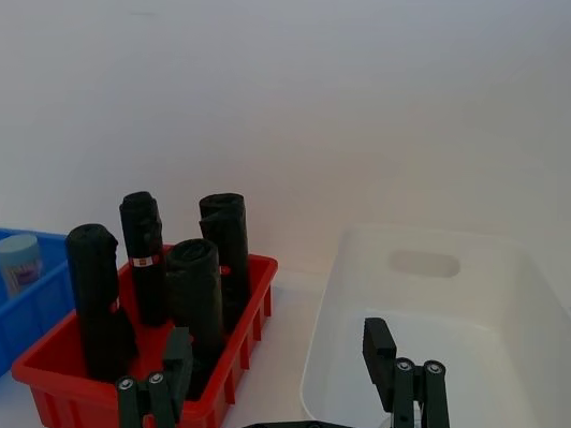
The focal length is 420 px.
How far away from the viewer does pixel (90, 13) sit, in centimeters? Estimated at 55.1 centimeters.
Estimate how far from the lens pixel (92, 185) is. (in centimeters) Approximately 66.3 centimeters.
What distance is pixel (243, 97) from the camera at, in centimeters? 54.6 centimeters.
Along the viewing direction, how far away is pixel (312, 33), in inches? Maybe 19.5 inches.
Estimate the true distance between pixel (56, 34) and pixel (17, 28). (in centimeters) Around 6.5 centimeters.
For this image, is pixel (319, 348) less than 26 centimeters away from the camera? no
